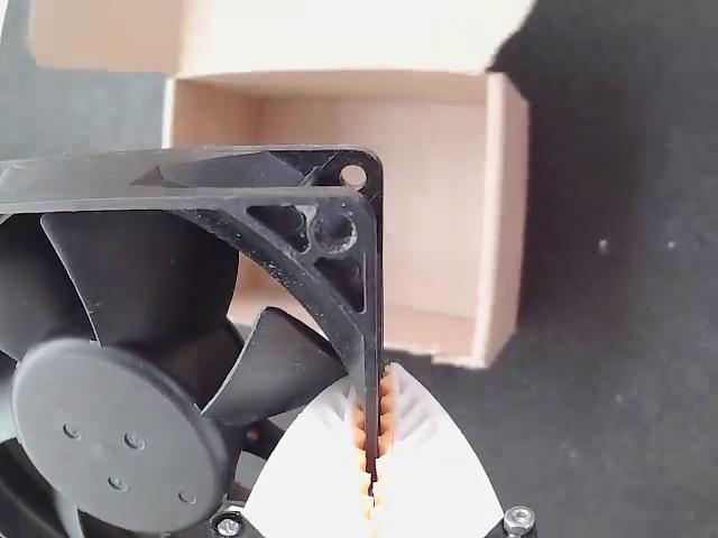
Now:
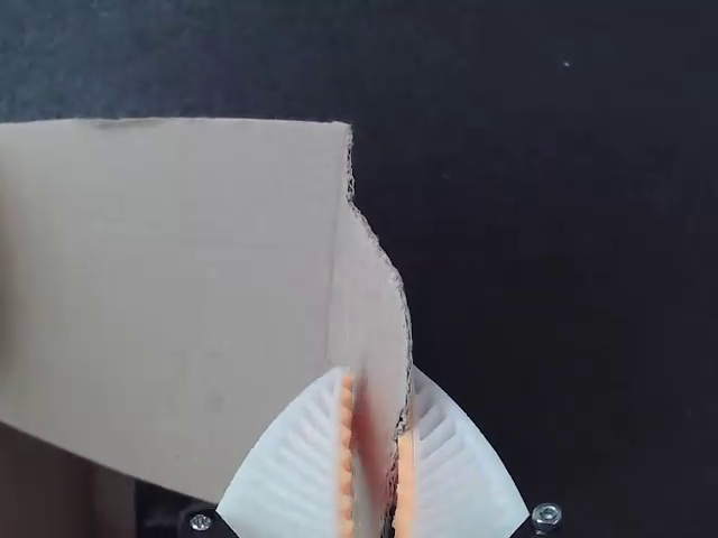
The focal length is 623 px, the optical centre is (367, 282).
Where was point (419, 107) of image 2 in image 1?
out of view
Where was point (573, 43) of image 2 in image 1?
out of view
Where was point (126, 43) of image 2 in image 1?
out of view
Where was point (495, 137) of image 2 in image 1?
out of view
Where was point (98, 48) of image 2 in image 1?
out of view
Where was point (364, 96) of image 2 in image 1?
out of view
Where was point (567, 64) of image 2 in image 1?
out of view
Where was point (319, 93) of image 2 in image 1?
out of view
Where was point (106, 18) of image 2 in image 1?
out of view
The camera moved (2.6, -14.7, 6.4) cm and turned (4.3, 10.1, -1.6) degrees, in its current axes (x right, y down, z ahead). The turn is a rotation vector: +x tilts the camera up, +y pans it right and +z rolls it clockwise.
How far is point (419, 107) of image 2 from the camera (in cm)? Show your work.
Same point in image 1: out of view, so can't triangulate
Estimated depth ≈ 26.5 cm
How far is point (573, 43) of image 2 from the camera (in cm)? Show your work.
Same point in image 1: out of view, so can't triangulate
Estimated depth ≈ 24.9 cm
